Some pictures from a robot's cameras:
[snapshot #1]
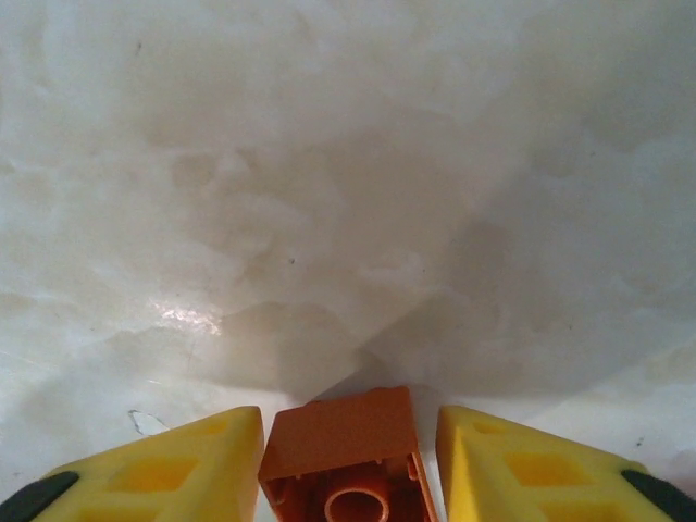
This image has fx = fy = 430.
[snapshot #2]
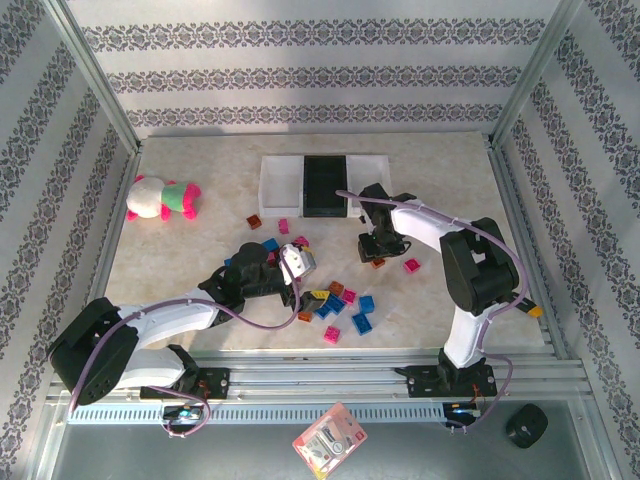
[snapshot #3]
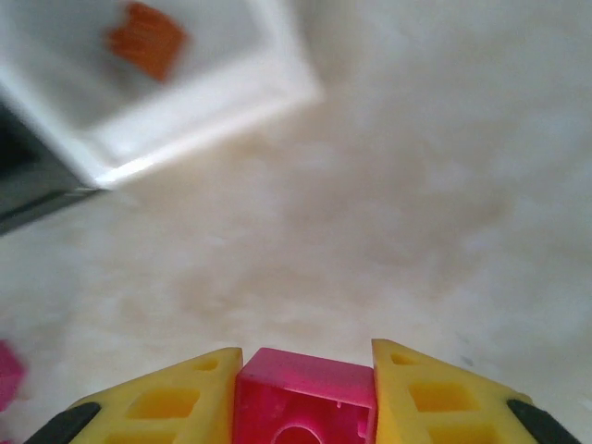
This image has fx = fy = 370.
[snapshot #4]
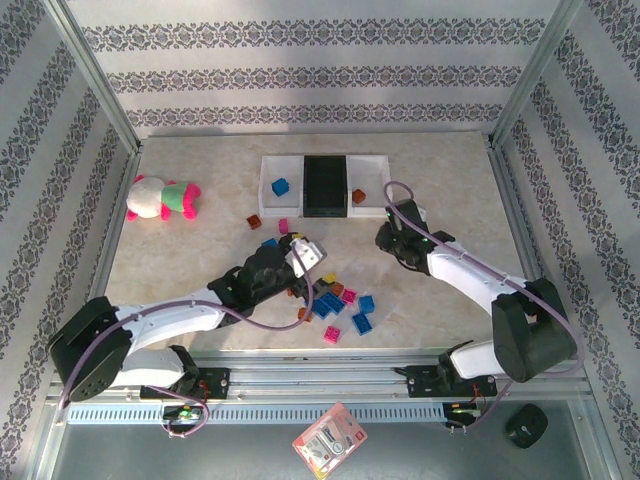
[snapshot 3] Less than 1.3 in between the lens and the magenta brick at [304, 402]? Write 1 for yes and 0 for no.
0
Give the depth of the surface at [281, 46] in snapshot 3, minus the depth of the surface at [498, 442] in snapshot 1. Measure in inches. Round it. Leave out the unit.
3
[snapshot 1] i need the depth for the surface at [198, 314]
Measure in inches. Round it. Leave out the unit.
4
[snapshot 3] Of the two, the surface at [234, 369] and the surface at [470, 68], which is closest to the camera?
surface at [234, 369]
